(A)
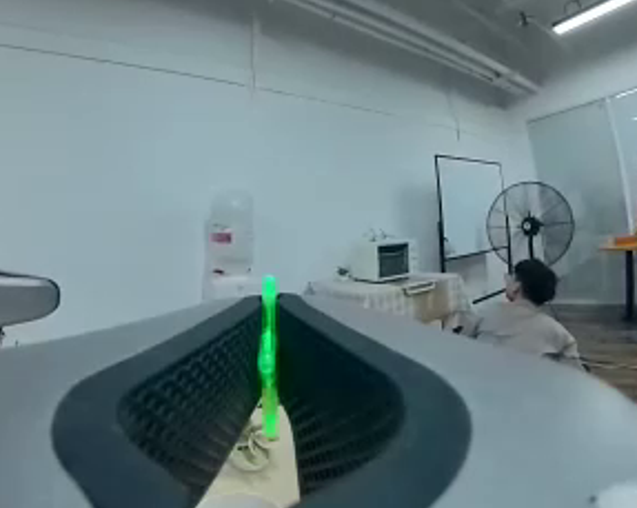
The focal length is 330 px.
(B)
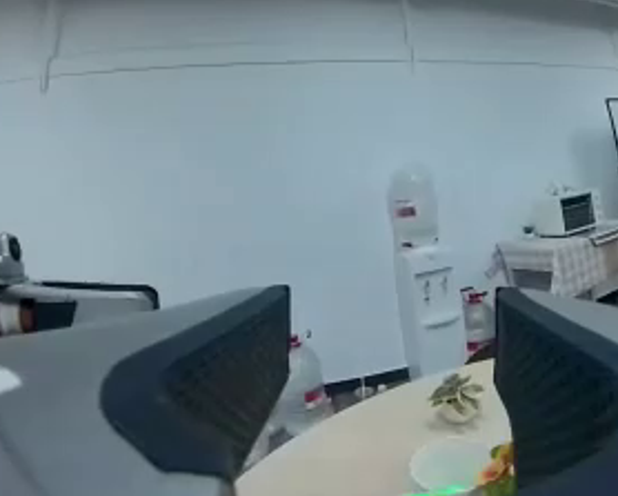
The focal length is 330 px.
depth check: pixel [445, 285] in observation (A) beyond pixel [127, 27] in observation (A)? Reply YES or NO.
YES

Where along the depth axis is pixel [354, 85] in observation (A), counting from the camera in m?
2.60 metres

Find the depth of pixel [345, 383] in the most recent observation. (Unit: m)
2.17 metres

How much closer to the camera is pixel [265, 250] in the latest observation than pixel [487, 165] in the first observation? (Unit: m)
1.14 metres

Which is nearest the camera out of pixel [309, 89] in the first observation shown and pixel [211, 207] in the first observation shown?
pixel [211, 207] in the first observation shown

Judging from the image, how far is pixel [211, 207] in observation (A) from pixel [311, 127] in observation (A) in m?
1.01 metres

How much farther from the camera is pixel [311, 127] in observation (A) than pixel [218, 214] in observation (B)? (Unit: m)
0.32 metres

